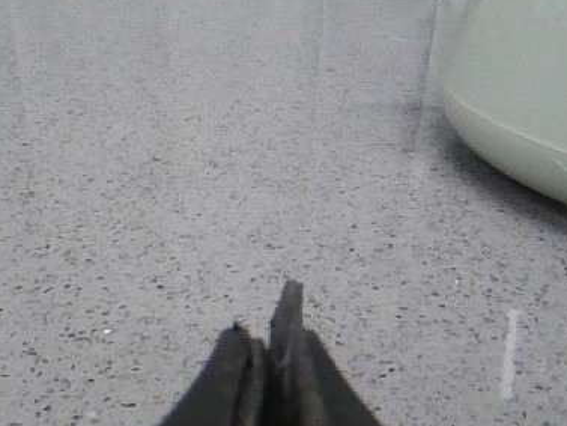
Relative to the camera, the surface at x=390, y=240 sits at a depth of 31 cm.
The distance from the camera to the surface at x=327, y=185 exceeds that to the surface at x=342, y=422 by 26 cm.
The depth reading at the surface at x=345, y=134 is 41 cm.
